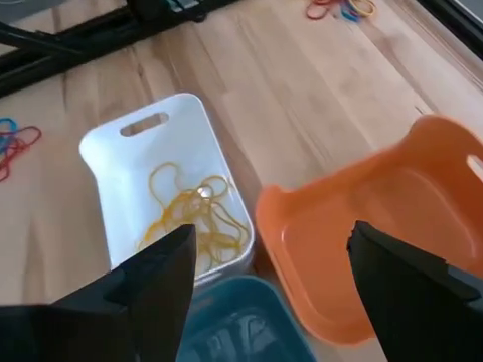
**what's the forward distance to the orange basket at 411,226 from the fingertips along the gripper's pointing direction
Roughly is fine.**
About 199 millimeters

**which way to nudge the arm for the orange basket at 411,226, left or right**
Right

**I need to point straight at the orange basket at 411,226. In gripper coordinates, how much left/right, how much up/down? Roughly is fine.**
156 millimeters right, 104 millimeters down

